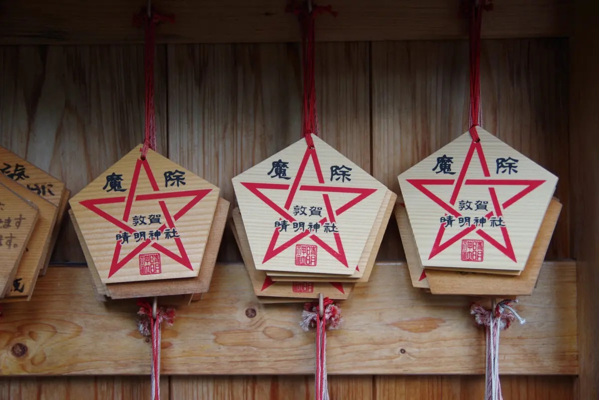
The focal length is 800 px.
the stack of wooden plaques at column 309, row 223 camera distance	19.3 in
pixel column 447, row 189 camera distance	19.4 in
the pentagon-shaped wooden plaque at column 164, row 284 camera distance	19.2 in
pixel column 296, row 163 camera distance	19.5 in
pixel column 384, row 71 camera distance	20.9 in
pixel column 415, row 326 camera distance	20.4 in
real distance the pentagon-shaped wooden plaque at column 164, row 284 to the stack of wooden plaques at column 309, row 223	3.7 in
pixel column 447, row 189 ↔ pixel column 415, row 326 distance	3.7 in
